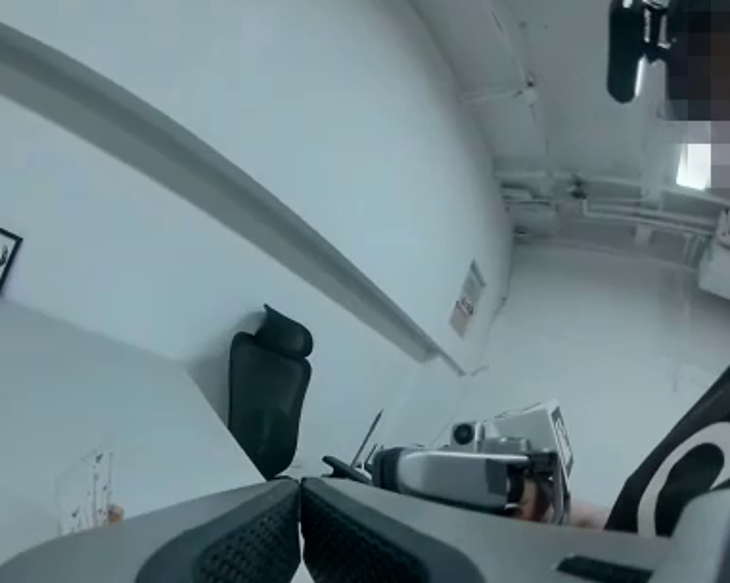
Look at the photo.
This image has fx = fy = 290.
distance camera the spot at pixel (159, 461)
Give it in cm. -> 34.1
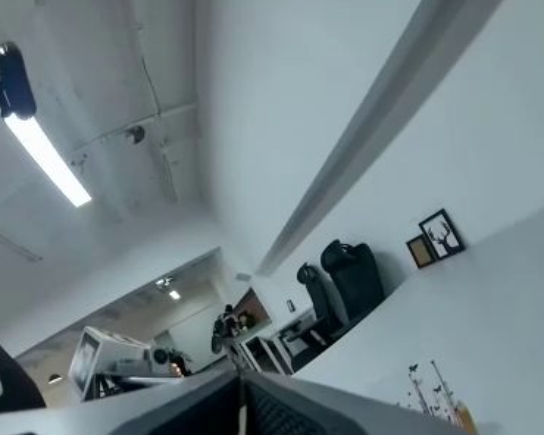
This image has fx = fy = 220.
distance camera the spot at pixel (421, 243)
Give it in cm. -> 98.6
